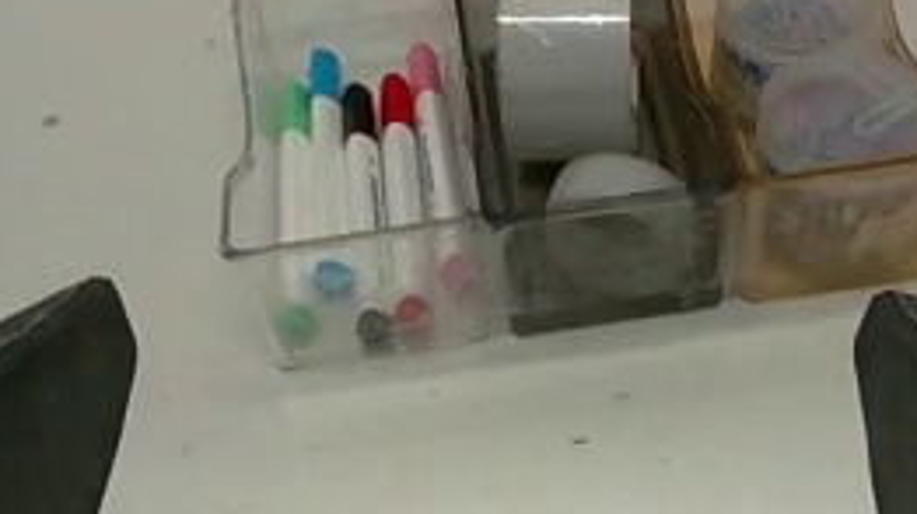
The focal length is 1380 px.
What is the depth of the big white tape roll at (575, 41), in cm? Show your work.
Real size: about 4.4 cm
Opposite edges: (497, 44), (630, 40)
Size in the image = sqrt((630 - 497)^2 + (44 - 40)^2) = 133 px
Depth = focal length * real size / size in the image = 1380 * 4.4 / 133 = 45.7 cm
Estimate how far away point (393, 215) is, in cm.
50.4
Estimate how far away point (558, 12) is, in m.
0.460
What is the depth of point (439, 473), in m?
0.433
